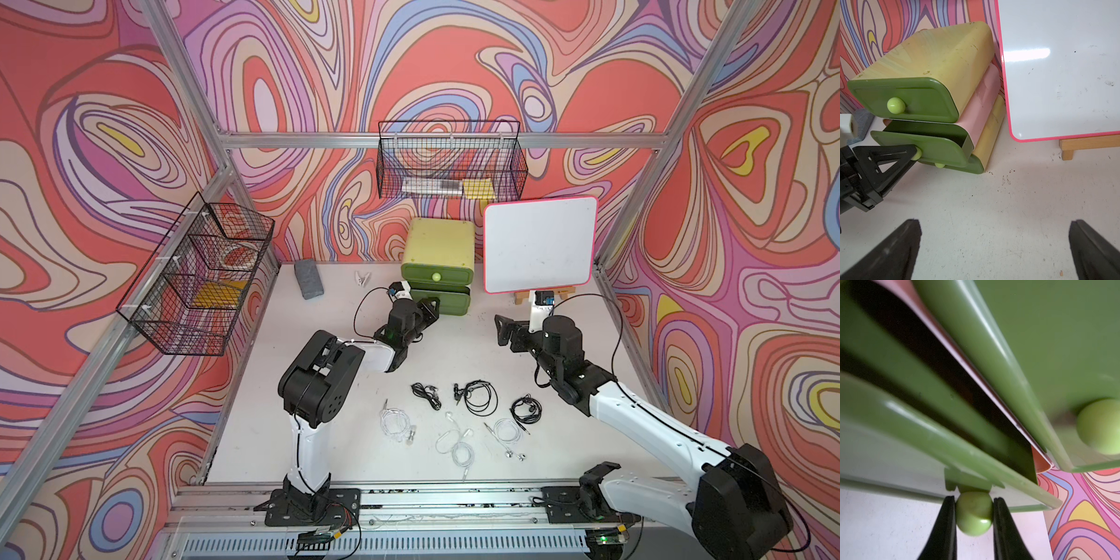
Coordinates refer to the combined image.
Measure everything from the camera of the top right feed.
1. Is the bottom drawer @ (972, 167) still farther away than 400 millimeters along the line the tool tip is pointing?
no
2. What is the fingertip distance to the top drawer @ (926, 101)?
202 millimeters
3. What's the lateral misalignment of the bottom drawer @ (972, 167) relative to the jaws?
left: 57 millimeters
